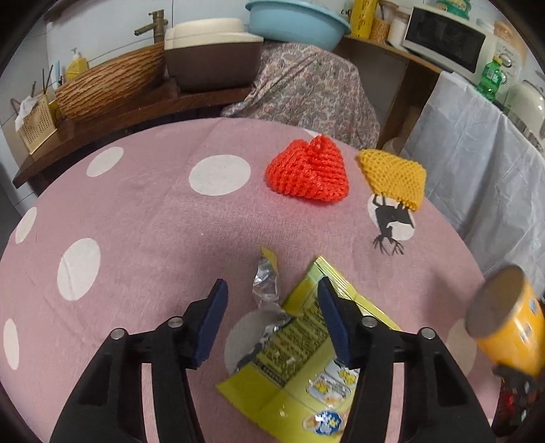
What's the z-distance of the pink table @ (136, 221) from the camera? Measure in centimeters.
about 18cm
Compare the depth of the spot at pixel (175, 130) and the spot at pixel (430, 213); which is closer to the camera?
the spot at pixel (430, 213)
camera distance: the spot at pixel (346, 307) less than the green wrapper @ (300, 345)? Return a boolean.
true
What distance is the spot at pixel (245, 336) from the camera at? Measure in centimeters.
about 13cm
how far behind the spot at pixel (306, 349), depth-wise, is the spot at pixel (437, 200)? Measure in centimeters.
about 34cm
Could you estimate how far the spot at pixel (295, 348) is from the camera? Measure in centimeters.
about 13cm
